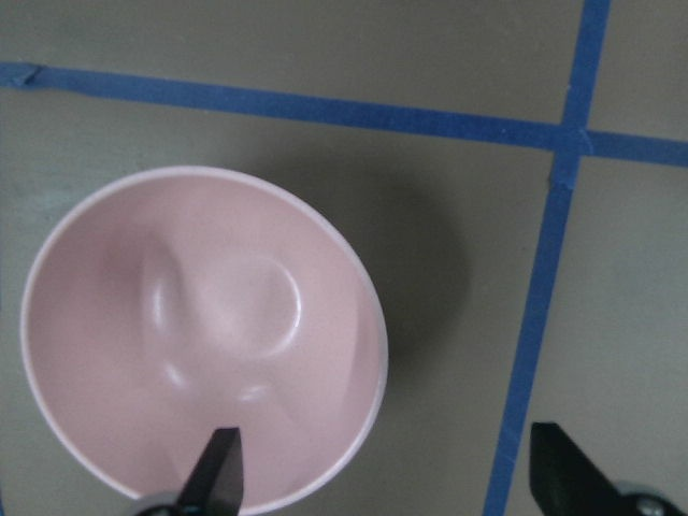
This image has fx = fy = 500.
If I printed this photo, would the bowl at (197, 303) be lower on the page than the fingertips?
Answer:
No
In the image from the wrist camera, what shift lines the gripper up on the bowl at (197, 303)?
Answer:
77 mm to the left, 33 mm up
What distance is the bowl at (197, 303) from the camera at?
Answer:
Roughly 215 mm
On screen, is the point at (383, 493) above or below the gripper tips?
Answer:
Below
